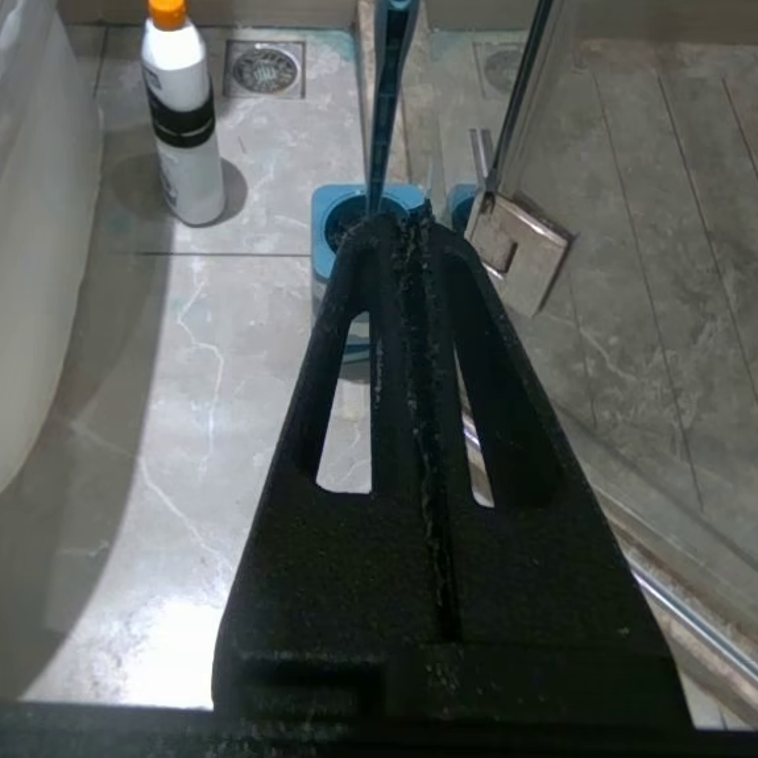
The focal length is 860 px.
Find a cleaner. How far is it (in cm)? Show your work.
Position in the image: (182, 114)
Edges: (149, 109), (213, 100)
Size in pixels = sqrt((213 - 149)**2 + (109 - 100)**2) = 65 px
Real size ~ 6.0 cm
Depth = focal length * real size / size in pixels = 860 * 6.0 / 65 = 79.4 cm
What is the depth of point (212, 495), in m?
0.79
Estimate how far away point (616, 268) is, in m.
0.52
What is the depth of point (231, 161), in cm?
100.1
